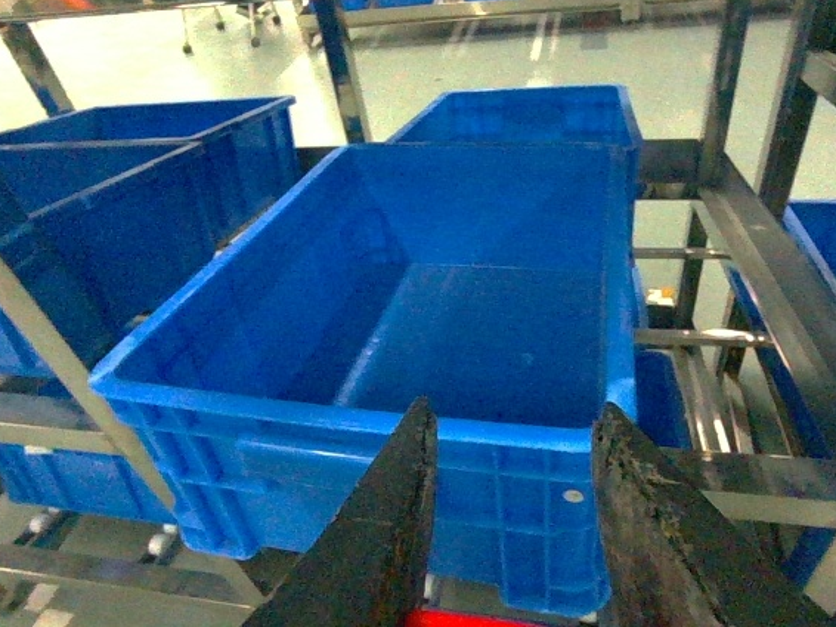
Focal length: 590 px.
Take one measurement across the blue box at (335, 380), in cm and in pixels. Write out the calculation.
Real size: about 31.4 cm
Edge pixels: (93, 382), (632, 378)
Apparent size = sqrt((632 - 93)^2 + (382 - 378)^2) = 539 px
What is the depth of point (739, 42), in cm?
91.1
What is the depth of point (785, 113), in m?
0.933
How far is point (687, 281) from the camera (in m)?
1.216
